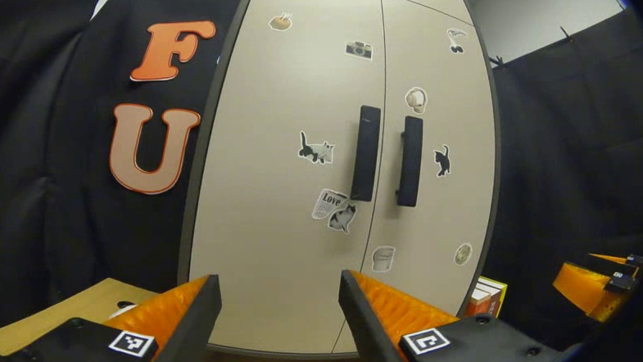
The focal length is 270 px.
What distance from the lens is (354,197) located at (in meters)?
0.37

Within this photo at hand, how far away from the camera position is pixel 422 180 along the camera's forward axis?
0.41 m

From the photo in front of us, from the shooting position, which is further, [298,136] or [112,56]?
[112,56]

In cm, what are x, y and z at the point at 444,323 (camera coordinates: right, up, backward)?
(5.7, -7.2, -9.2)

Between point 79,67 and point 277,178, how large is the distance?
897 mm

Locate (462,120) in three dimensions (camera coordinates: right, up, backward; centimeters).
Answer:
(26.9, 11.7, -43.1)

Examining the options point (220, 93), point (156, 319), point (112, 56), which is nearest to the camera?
point (156, 319)

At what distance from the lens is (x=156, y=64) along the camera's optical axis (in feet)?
2.25

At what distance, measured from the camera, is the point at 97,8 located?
0.54 metres

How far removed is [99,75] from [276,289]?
97.2 centimetres

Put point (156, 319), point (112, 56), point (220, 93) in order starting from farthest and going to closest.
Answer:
point (112, 56)
point (220, 93)
point (156, 319)

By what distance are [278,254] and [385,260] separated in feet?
0.58

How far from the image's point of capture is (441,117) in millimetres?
419

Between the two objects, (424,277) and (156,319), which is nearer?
(156,319)

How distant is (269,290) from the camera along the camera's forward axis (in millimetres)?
378

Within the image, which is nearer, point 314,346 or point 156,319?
point 156,319

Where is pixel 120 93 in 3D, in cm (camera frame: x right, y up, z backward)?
(-68.2, 33.1, -66.0)

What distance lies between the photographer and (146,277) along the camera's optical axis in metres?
0.73

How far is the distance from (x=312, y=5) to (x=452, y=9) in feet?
1.16

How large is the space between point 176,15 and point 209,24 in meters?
0.17

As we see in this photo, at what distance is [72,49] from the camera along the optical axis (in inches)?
19.32

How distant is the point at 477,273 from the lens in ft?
1.51

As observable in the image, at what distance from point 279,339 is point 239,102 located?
1.526 feet
